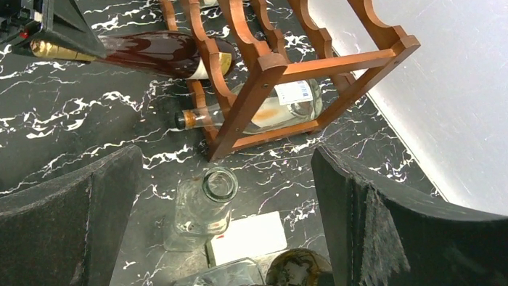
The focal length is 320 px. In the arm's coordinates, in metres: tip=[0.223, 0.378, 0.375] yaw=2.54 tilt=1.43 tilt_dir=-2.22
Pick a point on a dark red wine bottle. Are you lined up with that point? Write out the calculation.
Dark red wine bottle: pixel (161, 53)
Where the gripper would land if lowered vertically: (184, 229)
Offset right in the image ≈ -0.047 m
Offset up in the image ≈ 0.232 m
Image right, in the arm's axes = (cos(yaw), sin(yaw)) = (cos(2.54), sin(2.54)) = (-0.824, 0.566)
Image up, in the arm's axes = (-sin(yaw), cos(yaw)) = (-0.566, -0.824)
Move = offset right · image right + offset up · image up = -0.047 · (-0.824, 0.566) + 0.232 · (-0.566, -0.824) = (-0.093, -0.218) m
New position = tip + move = (0.223, 0.378) + (-0.093, -0.218) = (0.130, 0.160) m
Distance to move = √((-0.093)² + (-0.218)²) = 0.237 m
Lined up (within 0.02 m)? 0.237 ≥ 0.02, so no
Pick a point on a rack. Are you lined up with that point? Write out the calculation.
Rack: pixel (272, 70)
Where the gripper would land if lowered vertically: (184, 229)
Offset right in the image ≈ 0.061 m
Offset up in the image ≈ 0.130 m
Image right, in the arm's axes = (cos(yaw), sin(yaw)) = (cos(2.54), sin(2.54)) = (-0.824, 0.566)
Image up, in the arm's axes = (-sin(yaw), cos(yaw)) = (-0.566, -0.824)
Move = offset right · image right + offset up · image up = 0.061 · (-0.824, 0.566) + 0.130 · (-0.566, -0.824) = (-0.124, -0.073) m
New position = tip + move = (0.223, 0.378) + (-0.124, -0.073) = (0.099, 0.305) m
Distance to move = √((-0.124)² + (-0.073)²) = 0.144 m
Lined up (within 0.02 m)? 0.144 ≥ 0.02, so no
